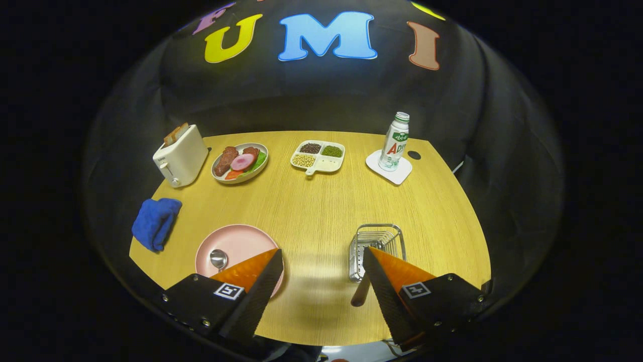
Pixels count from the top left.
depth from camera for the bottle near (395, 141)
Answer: Approx. 39.8 cm
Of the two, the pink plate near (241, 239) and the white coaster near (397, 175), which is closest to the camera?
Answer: The pink plate
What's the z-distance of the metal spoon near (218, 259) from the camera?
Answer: Approx. 25.6 cm
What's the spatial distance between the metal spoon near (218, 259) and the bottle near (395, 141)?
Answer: Approx. 53.2 cm
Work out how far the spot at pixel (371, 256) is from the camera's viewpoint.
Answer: Approx. 13.1 cm
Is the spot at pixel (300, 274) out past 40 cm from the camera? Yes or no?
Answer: No
